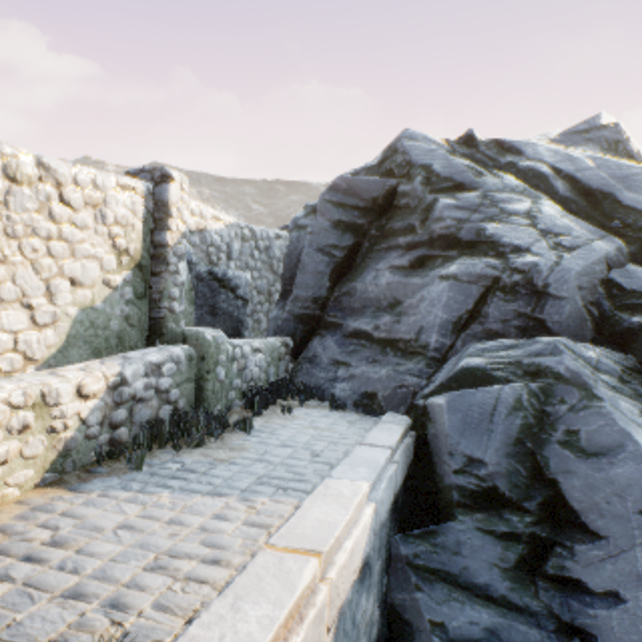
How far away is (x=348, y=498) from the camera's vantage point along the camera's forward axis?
16.4ft

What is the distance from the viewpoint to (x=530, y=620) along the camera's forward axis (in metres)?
6.97

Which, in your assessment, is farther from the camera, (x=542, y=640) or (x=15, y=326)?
(x=542, y=640)

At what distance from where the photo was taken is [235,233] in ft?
36.7

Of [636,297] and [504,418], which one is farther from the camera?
[636,297]

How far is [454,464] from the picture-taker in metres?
7.50

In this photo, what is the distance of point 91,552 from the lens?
12.4ft

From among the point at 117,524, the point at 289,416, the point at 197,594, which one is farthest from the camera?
the point at 289,416

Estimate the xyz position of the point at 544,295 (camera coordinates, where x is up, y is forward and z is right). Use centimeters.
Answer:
(28, 888, 277)

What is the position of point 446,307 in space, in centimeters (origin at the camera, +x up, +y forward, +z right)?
(14, 919, 162)

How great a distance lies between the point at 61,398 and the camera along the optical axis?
203 inches

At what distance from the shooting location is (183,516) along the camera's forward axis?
4578 mm

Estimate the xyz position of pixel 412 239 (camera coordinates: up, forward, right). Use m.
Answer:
(1.22, 10.52, 1.33)

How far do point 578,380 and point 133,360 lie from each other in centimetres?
494

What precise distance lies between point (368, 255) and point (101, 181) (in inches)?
219

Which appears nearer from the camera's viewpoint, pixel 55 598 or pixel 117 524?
pixel 55 598

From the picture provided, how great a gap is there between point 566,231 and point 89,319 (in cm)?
662

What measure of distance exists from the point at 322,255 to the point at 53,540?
854 centimetres

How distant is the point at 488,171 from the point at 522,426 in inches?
198

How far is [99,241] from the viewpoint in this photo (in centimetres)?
705

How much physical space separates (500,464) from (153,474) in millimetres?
4011

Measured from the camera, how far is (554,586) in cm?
713

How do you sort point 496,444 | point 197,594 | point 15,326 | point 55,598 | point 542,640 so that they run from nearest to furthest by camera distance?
point 55,598 < point 197,594 < point 15,326 < point 542,640 < point 496,444
